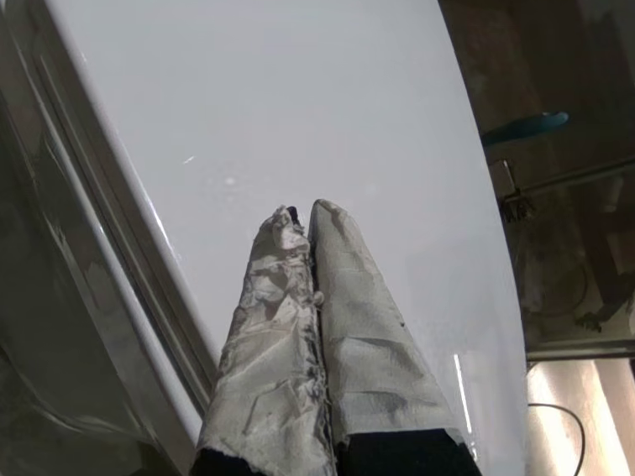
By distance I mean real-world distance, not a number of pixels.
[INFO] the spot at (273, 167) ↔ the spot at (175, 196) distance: 8 cm
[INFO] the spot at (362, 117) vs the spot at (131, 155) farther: the spot at (362, 117)
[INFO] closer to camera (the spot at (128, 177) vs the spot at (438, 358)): the spot at (128, 177)
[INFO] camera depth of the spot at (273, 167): 35 cm
